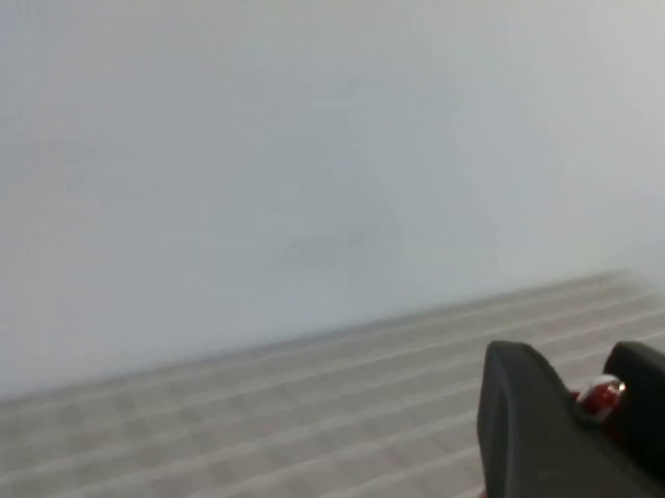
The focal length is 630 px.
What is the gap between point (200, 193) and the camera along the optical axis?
0.505 metres

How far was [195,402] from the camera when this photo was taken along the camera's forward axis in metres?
0.512

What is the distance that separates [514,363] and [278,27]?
0.425 m

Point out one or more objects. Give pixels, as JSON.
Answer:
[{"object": "red pen", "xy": [602, 397]}]

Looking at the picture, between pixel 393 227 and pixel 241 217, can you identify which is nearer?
pixel 241 217

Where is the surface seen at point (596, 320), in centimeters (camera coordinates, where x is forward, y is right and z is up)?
(63.9, 27.2, -6.3)

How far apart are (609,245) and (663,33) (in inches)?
9.06

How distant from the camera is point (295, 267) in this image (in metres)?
0.571

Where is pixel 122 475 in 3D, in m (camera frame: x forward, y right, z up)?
(0.442, -0.142, -0.152)

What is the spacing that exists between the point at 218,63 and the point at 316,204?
146 mm

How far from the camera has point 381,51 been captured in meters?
0.518

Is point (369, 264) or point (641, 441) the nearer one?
point (641, 441)

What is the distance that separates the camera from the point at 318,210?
555mm

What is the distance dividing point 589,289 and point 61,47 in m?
0.563

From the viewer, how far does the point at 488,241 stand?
650mm

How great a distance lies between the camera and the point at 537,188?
64.7 cm

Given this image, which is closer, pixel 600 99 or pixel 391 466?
pixel 391 466

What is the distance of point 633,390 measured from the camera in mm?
106
